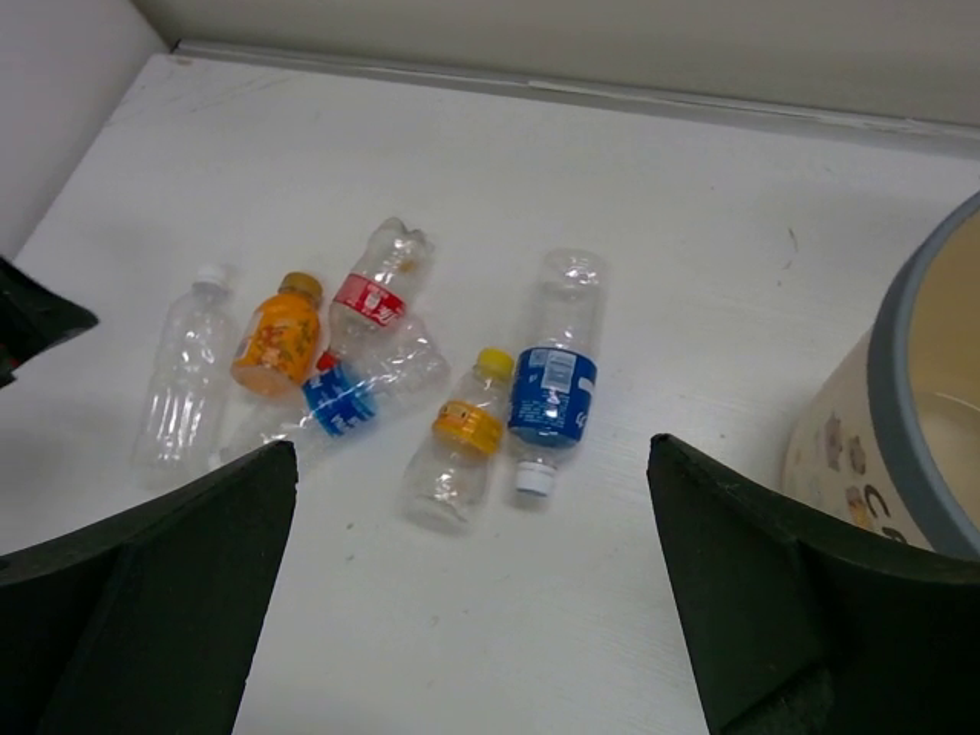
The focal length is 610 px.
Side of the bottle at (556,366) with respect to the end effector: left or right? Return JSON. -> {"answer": "right"}
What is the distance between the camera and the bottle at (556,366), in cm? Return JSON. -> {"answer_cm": 47.9}
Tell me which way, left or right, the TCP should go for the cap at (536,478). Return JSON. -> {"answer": "right"}
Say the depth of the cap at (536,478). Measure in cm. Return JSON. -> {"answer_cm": 46.8}
